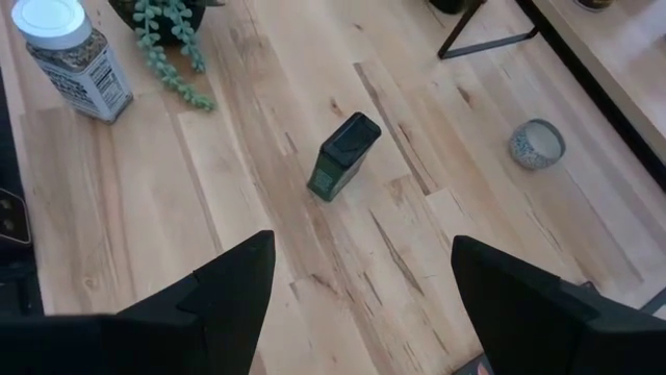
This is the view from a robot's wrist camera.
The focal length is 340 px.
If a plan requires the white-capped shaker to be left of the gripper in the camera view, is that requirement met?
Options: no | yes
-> yes
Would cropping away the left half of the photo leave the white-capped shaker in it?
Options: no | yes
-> no
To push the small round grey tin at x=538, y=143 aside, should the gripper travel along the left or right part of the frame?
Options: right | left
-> right
